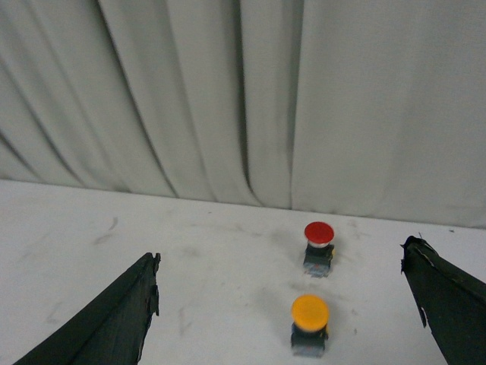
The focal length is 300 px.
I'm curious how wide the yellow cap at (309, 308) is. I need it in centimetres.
3.7

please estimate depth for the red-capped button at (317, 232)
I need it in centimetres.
39.3

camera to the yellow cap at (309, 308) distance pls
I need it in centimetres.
31.2

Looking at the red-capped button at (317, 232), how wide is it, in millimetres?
37

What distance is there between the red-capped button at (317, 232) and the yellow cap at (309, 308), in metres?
0.109

